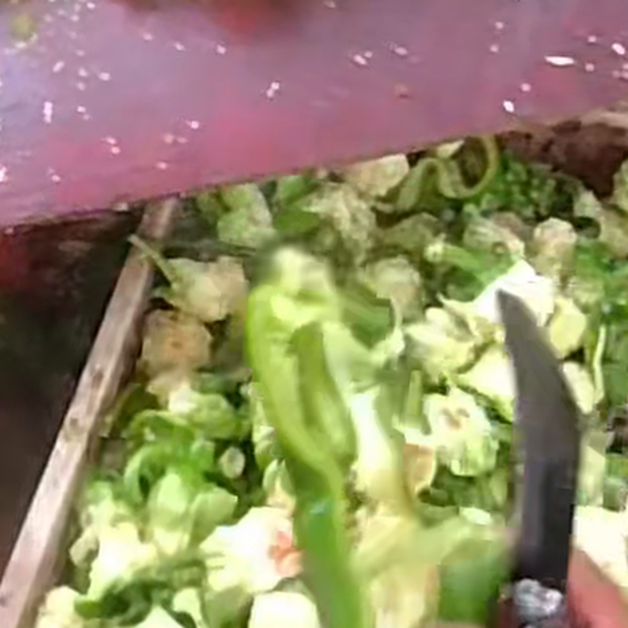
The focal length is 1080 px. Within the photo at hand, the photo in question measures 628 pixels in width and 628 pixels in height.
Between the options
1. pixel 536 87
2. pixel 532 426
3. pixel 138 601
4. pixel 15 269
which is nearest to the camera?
pixel 532 426

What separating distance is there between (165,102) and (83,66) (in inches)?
2.25

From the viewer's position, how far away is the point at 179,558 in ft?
1.99

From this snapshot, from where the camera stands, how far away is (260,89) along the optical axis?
64.4cm

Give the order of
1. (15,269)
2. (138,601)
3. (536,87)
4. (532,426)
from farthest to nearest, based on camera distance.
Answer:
1. (15,269)
2. (536,87)
3. (138,601)
4. (532,426)

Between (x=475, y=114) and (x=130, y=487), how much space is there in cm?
30.1

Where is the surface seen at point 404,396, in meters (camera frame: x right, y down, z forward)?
(0.053, 0.048, 0.650)

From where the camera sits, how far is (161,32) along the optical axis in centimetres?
65.5

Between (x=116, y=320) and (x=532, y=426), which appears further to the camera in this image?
(x=116, y=320)

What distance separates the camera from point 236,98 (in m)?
0.64

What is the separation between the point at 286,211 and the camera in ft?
2.35

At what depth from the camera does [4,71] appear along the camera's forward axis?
63.0 centimetres

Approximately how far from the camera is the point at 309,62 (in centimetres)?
65.6

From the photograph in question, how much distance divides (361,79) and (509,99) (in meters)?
0.09

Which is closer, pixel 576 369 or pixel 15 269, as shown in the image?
pixel 576 369

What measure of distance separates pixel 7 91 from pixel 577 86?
0.34 meters

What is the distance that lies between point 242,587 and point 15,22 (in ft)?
1.19

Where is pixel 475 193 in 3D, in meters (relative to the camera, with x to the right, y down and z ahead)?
(0.109, -0.082, 0.738)

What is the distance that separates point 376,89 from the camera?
65.2cm

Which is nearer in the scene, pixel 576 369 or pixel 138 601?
pixel 138 601

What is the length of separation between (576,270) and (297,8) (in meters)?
0.24

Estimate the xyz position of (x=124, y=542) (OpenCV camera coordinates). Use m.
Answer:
(-0.107, 0.128, 0.609)

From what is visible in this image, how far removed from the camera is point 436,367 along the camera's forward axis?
2.129 feet
